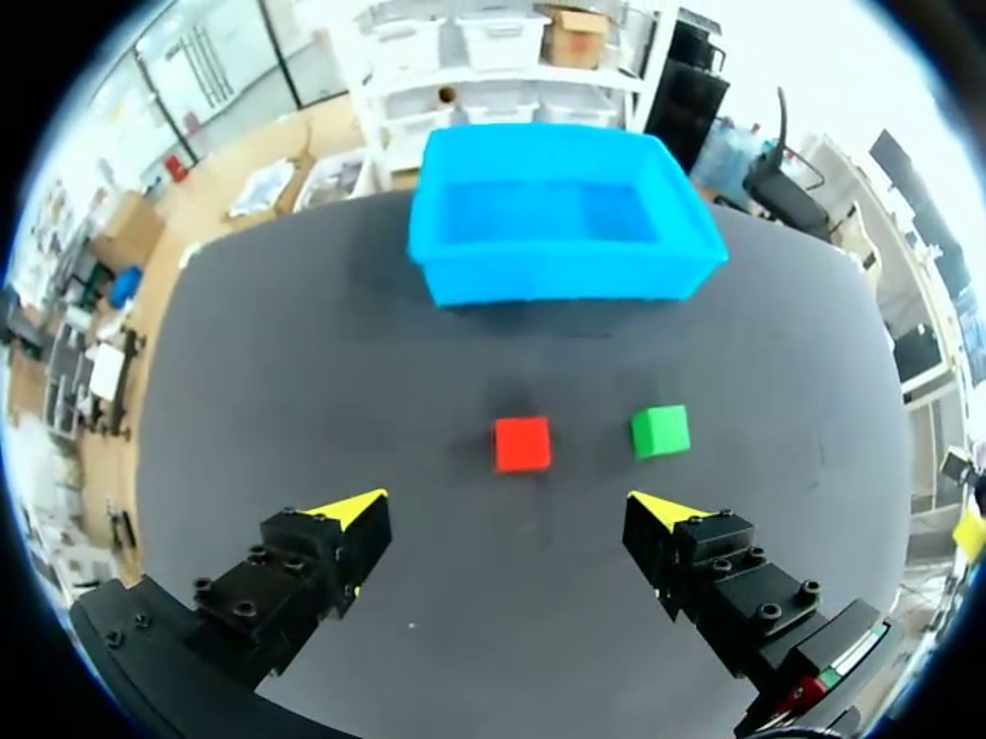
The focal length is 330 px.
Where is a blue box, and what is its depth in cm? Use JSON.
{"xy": [464, 262], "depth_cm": 19.8}
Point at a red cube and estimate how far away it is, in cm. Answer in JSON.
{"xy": [523, 444], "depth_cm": 18.9}
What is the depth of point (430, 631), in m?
0.173
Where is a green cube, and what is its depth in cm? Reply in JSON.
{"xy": [661, 433], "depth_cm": 19.3}
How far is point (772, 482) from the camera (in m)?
0.206
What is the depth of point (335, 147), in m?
1.441
